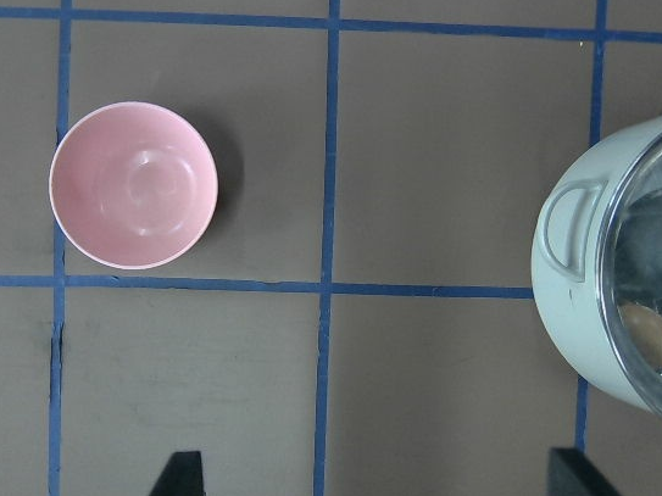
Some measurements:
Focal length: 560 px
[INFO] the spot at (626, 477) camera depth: 52.0 cm
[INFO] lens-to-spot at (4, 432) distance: 50.8 cm
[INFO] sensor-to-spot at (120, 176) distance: 50.2 cm
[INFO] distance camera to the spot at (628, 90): 51.9 cm
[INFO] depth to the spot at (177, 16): 51.0 cm
